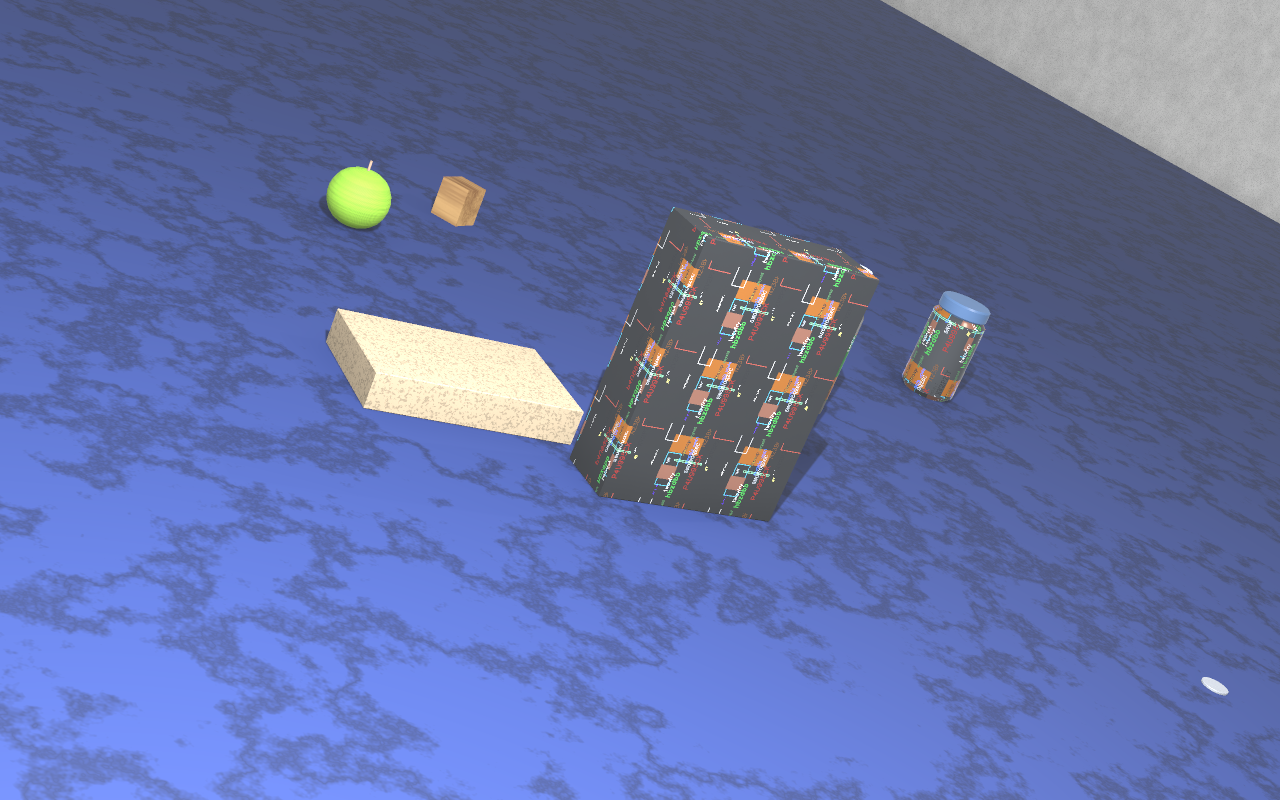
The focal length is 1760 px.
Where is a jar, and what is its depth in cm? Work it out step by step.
Pixel: (946, 346)
Edge pixels: (922, 395), (969, 298)
Apparent size = sqrt((969 - 922)**2 + (395 - 298)**2) = 108 px
Real size ~ 11.6 cm
Depth = focal length * real size / apparent size = 1760 * 11.6 / 108 = 189.0 cm
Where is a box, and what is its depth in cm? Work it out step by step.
Pixel: (721, 368)
Edge pixels: (668, 506), (779, 234)
Apparent size = sqrt((779 - 668)**2 + (506 - 234)**2) = 294 px
Real size ~ 22.5 cm
Depth = focal length * real size / apparent size = 1760 * 22.5 / 294 = 134.7 cm
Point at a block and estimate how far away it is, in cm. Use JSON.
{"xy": [458, 201], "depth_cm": 181.5}
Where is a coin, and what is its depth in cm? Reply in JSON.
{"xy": [1214, 686], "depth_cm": 144.8}
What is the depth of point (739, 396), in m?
1.332
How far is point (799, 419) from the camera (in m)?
1.368
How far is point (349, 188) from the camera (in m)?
1.653
